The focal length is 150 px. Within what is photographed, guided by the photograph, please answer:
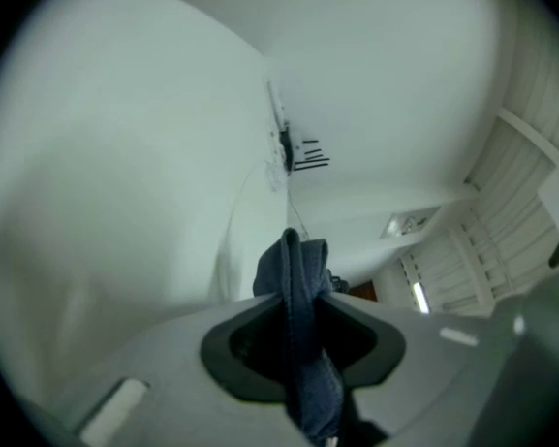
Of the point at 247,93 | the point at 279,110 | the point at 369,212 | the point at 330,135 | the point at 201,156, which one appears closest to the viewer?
the point at 201,156

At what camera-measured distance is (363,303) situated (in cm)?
7.6

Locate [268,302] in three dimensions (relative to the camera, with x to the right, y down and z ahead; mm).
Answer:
(-8, 53, 91)

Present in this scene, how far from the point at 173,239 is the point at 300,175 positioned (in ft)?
3.31

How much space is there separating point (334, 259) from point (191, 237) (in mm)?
1901

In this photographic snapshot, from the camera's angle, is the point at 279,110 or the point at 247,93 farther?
the point at 279,110

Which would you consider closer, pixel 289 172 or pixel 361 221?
pixel 289 172

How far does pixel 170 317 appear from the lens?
0.08 metres

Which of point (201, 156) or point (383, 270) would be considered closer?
point (201, 156)

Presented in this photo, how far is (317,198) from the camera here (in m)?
1.14

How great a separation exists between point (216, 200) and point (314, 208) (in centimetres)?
105.6

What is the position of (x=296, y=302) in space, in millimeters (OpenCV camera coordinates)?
(11, 55, 94)

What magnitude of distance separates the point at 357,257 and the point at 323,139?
62.17 inches

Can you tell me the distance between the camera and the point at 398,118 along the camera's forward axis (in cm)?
61.2

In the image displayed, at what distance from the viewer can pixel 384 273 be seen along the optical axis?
2932mm

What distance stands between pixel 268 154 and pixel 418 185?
55.73 inches

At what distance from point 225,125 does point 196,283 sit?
0.649 feet

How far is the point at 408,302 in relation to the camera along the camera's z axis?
213.2cm

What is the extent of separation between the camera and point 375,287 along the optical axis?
3.20m

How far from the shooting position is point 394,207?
100.6 cm

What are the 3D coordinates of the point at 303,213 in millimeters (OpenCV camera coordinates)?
(194, -78, 1155)

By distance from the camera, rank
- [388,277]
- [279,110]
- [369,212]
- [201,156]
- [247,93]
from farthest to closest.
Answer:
[388,277] → [369,212] → [279,110] → [247,93] → [201,156]

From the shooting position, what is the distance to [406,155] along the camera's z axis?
0.79 meters
